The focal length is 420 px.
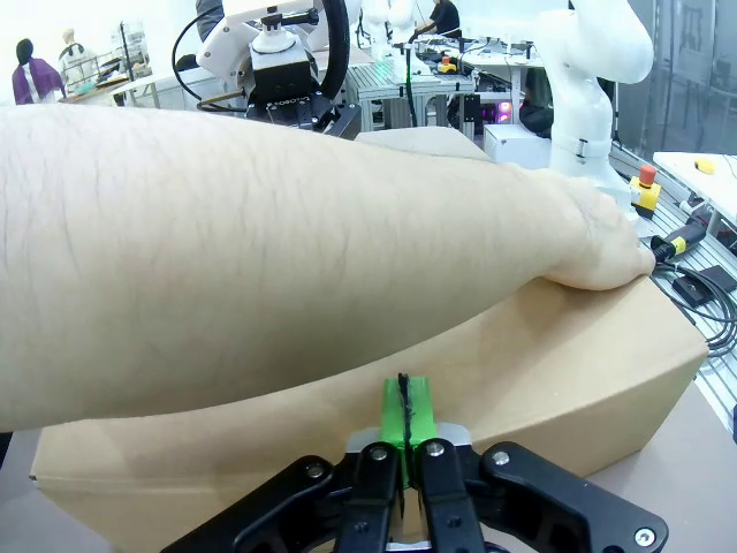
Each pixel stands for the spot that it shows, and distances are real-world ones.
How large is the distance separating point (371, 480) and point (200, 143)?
92mm

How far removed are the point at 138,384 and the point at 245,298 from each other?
36 mm

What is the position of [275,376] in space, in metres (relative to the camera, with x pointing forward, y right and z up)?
(0.116, -0.026, -0.027)

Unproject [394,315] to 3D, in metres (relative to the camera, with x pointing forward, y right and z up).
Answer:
(0.125, 0.009, -0.010)

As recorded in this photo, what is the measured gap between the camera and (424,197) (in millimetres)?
127

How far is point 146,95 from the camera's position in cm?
286.7

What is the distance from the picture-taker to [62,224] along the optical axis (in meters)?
0.072

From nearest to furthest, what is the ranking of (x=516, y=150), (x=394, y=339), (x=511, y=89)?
(x=394, y=339), (x=516, y=150), (x=511, y=89)

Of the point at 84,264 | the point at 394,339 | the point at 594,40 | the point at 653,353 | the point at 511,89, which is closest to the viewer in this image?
the point at 84,264

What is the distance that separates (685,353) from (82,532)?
15.36 inches

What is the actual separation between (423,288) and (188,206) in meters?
0.072

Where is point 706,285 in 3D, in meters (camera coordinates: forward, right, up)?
(0.526, 0.563, -0.005)

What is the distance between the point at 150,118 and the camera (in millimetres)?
94

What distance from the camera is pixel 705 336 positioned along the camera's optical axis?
1.552 ft

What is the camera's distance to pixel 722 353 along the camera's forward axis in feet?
1.382

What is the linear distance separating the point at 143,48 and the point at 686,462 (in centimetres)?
504.9

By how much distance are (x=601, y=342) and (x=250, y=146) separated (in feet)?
0.599

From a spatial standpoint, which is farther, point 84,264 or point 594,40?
point 594,40

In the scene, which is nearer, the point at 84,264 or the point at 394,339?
the point at 84,264

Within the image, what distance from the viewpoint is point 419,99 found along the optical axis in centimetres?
205.8

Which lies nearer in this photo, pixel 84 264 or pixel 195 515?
pixel 84 264

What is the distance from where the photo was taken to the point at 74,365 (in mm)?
78

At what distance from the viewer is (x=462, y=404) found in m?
0.162
